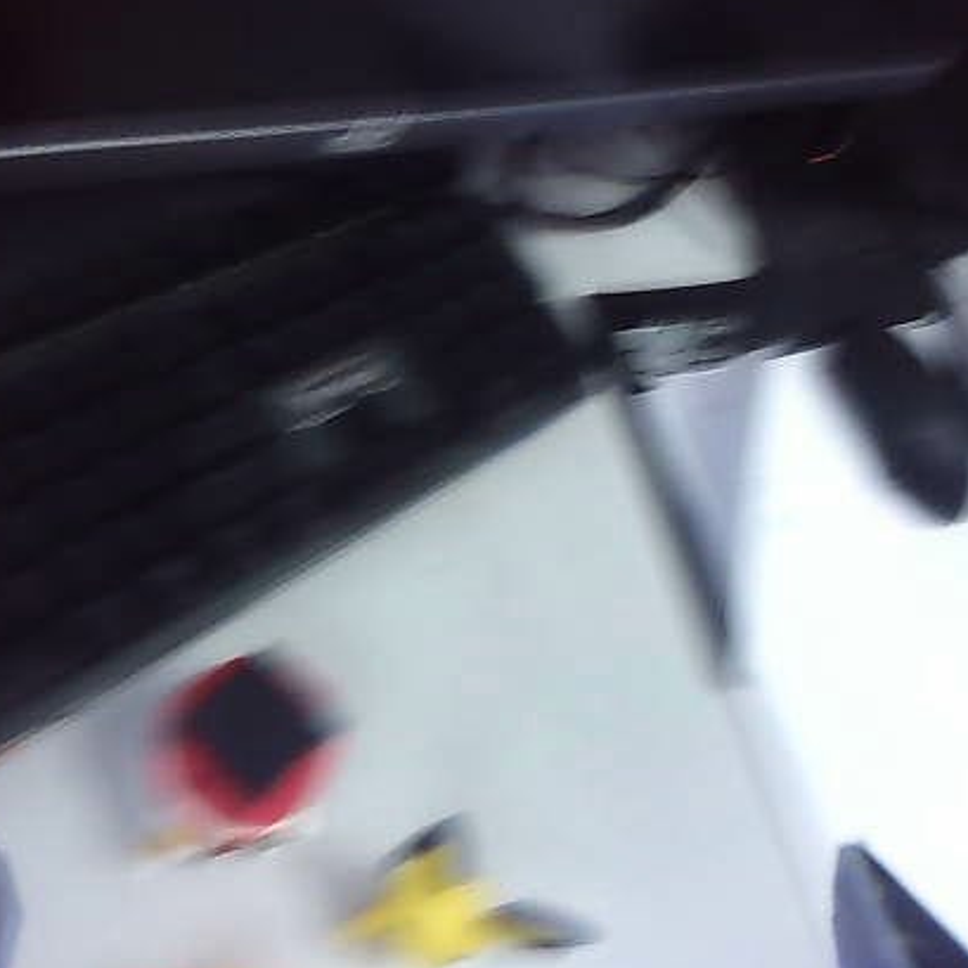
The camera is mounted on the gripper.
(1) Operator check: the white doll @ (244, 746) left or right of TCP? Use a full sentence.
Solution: Horizontally, the white doll @ (244, 746) is offset from the gripper to the left.
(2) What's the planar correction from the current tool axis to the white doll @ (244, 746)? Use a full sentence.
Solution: The in-plane displacement from the gripper axis to the white doll @ (244, 746) amounts to 0.073 m to the left and 0.155 m down.
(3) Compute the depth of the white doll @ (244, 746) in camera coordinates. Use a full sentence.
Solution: Seen from the camera, the white doll @ (244, 746) lies at a depth of 0.316 m.
